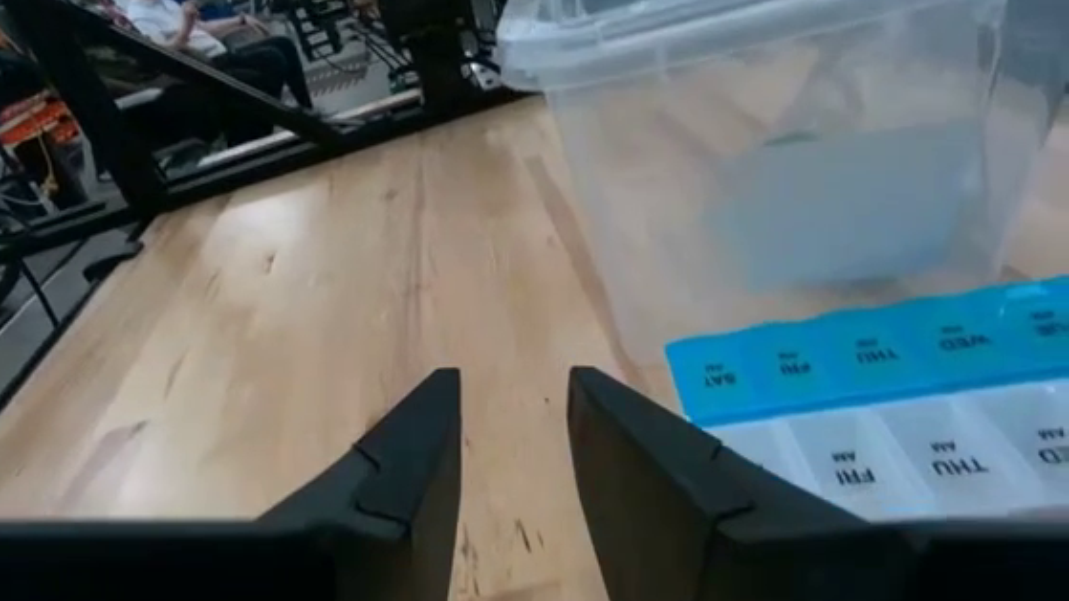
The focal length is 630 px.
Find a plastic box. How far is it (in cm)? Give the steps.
Location: (804, 100)
Opposite edges: (568, 159), (1033, 159)
Apparent size = 1033 - 568 = 465 px
True size ≈ 15.5 cm
Depth = focal length × true size / apparent size = 630 × 15.5 / 465 = 21.0 cm
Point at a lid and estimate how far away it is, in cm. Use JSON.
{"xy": [607, 16], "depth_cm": 19.4}
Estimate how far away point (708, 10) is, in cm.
18.4
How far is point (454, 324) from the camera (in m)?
0.363
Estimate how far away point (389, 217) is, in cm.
51.5
